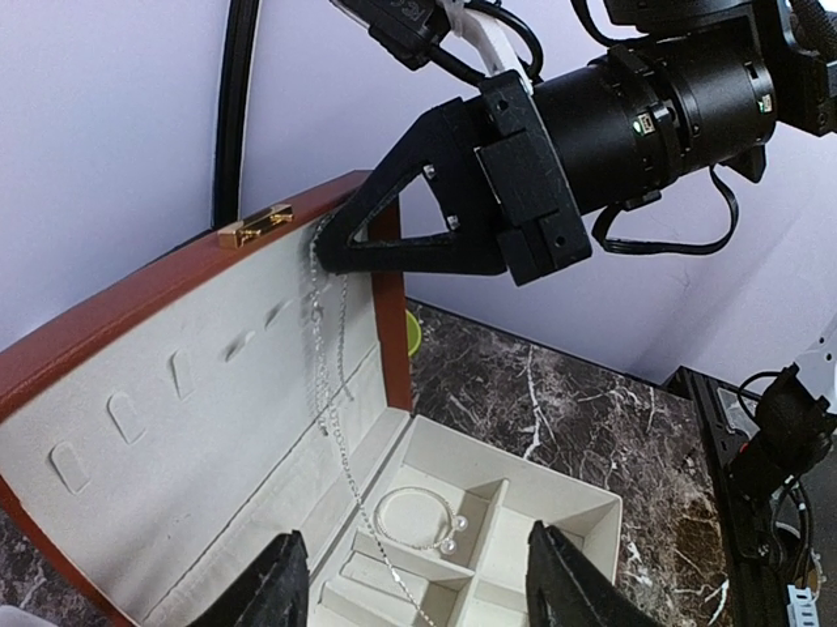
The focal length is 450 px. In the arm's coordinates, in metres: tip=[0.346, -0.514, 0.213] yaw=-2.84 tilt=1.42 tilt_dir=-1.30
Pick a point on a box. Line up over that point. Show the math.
Box: pixel (164, 444)
Where the gripper would land: below the picture
Error right in the picture ≈ -0.082 m
Error up in the picture ≈ 0.041 m
Picture right, in the arm's axes = (cos(yaw), sin(yaw)) = (cos(-2.84), sin(-2.84)) = (-0.955, -0.297)
Picture up, in the arm's axes = (-sin(yaw), cos(yaw)) = (0.297, -0.955)
Move = error right × picture right + error up × picture up = -0.082 × (-0.955, -0.297) + 0.041 × (0.297, -0.955) = (0.090, -0.015) m
Target = tip + move = (0.346, -0.514) + (0.090, -0.015) = (0.436, -0.529) m
Distance to move = √(0.090² + (-0.015)²) = 0.091 m
Already lined up (within 0.02 m)? 0.091 ≥ 0.02, so no
